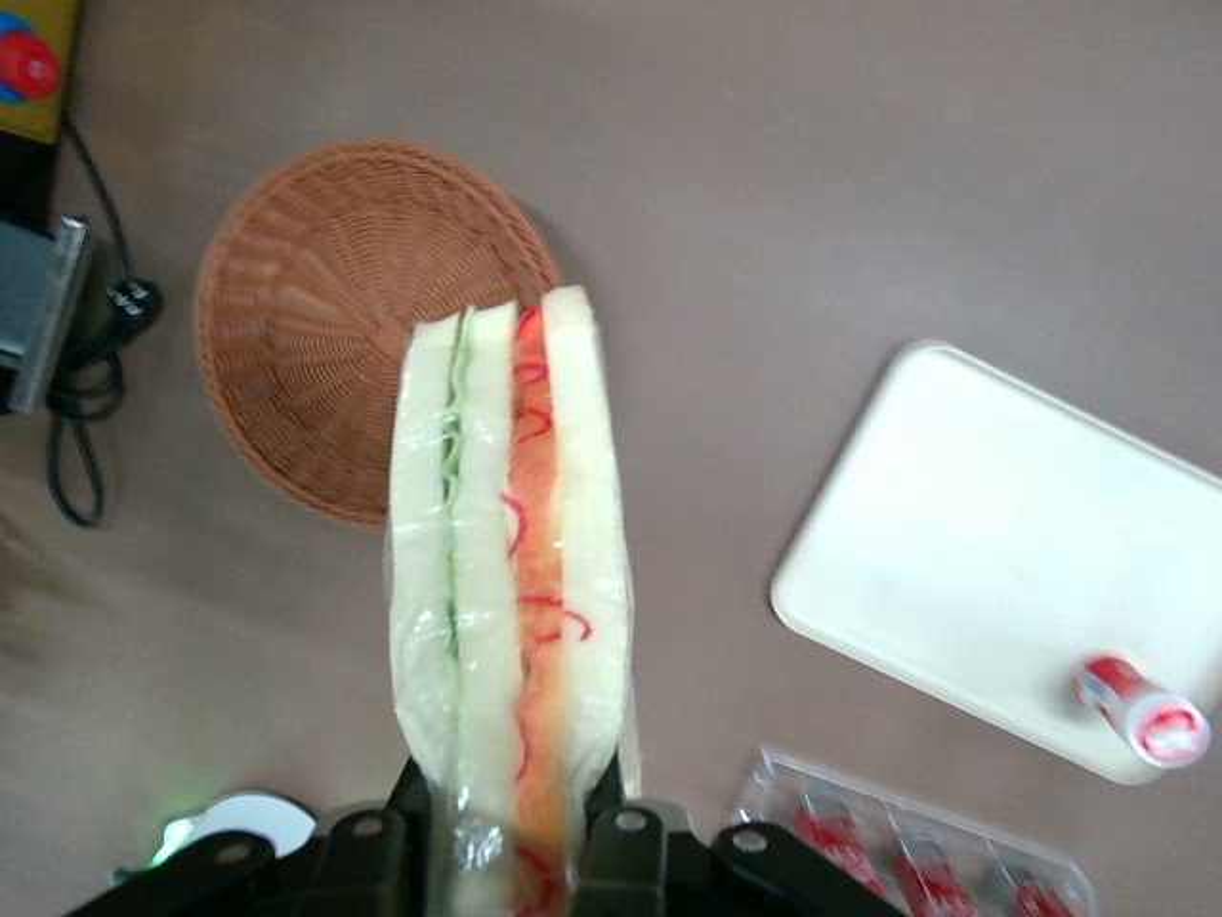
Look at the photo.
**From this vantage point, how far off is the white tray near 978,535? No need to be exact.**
It's about 61 cm away.

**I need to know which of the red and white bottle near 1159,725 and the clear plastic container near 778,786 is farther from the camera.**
the clear plastic container

